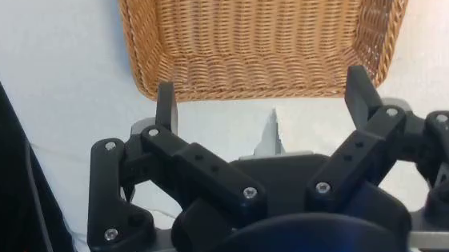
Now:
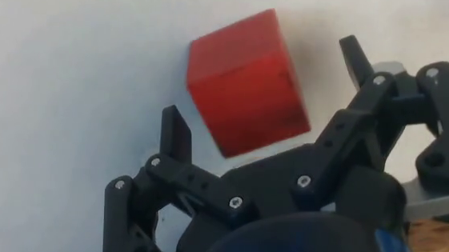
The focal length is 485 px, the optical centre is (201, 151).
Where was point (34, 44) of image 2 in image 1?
out of view
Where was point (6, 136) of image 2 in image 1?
out of view
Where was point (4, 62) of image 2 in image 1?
out of view
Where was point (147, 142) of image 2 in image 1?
out of view
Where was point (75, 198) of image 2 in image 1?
out of view
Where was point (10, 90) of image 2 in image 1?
out of view
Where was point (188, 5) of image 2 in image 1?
out of view
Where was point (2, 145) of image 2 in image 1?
out of view
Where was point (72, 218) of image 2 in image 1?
out of view
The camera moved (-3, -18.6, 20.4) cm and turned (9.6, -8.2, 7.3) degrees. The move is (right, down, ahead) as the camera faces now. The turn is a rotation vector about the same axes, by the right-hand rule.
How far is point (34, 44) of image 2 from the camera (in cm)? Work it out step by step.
In image 1: out of view, so can't triangulate
Depth by eye ≈ 27.8 cm
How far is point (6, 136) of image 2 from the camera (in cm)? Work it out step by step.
In image 1: out of view, so can't triangulate
Depth by eye ≈ 31.6 cm
